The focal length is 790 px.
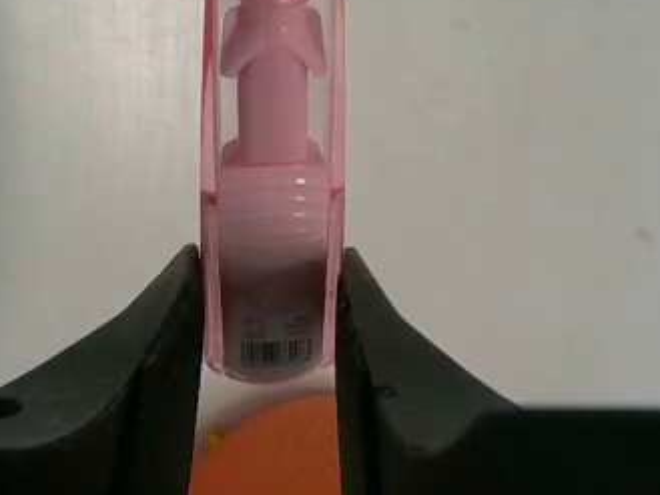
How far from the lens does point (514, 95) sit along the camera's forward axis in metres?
0.400

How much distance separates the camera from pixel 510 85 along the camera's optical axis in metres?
0.397

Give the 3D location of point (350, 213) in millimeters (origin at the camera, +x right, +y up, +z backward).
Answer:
(9, 17, -379)

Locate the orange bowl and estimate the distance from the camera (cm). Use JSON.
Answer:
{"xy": [259, 473], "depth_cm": 32.1}

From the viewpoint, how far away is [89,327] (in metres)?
0.339

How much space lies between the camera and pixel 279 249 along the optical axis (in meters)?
0.134

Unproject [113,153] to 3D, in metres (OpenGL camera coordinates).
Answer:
(-0.089, 0.039, -0.317)

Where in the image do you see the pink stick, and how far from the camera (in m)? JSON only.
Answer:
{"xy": [271, 63], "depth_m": 0.120}

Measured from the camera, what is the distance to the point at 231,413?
37.2 centimetres

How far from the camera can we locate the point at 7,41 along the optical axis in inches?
11.16

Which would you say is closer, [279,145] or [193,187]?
[279,145]

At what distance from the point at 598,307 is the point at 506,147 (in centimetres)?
13.5

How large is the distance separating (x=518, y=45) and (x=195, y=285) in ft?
1.014

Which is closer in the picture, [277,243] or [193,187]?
[277,243]

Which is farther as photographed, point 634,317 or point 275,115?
point 634,317

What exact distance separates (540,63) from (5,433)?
379mm

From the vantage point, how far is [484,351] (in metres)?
0.452

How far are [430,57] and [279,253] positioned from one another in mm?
259

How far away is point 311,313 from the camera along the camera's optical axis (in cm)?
14.1
